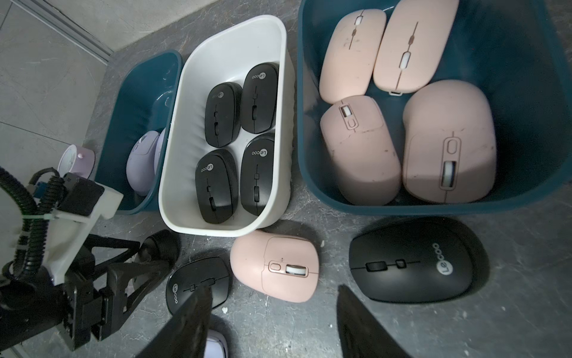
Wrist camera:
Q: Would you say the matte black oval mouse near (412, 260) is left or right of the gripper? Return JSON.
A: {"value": "right"}
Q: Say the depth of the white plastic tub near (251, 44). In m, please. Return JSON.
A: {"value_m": 0.267}
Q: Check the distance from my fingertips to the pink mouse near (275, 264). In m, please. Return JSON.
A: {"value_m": 0.105}
